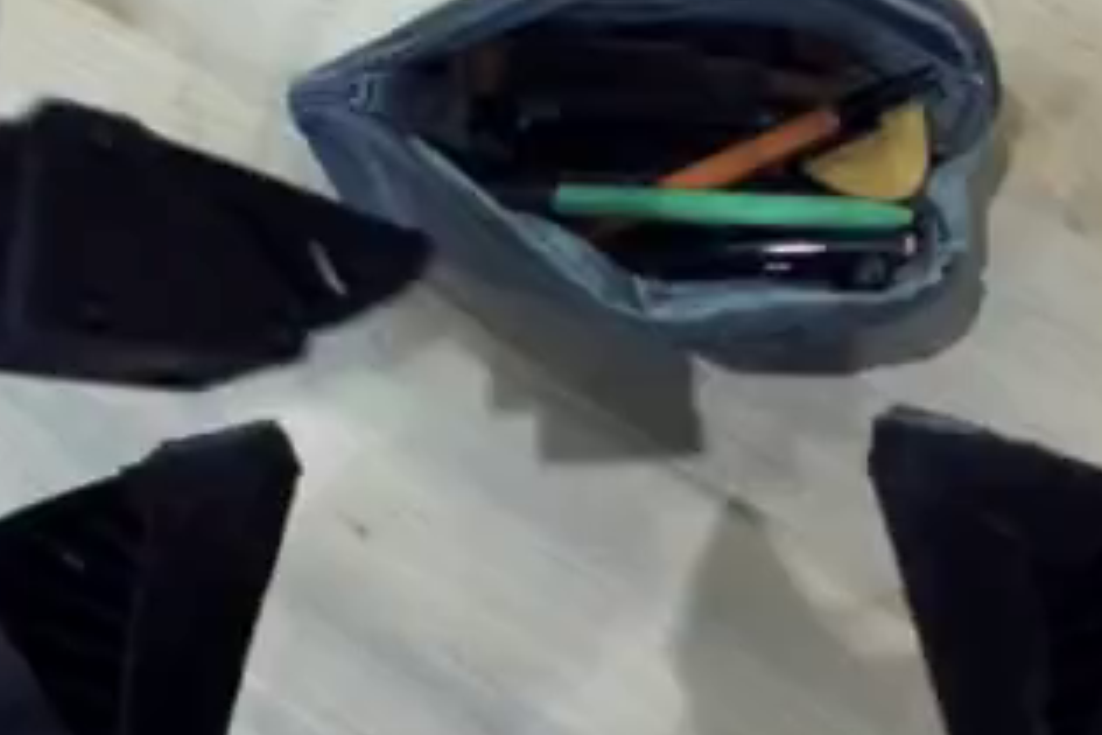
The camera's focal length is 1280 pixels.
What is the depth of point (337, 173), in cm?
44.4
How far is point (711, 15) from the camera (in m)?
0.401
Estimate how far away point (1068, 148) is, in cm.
42.0
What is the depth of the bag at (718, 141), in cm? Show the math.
Real size ~ 21.1 cm
Edge pixels: (301, 77), (972, 180)
Apparent size = sqrt((972 - 301)**2 + (180 - 77)**2) = 679 px
Depth = focal length * real size / apparent size = 1280 * 21.1 / 679 = 39.8 cm
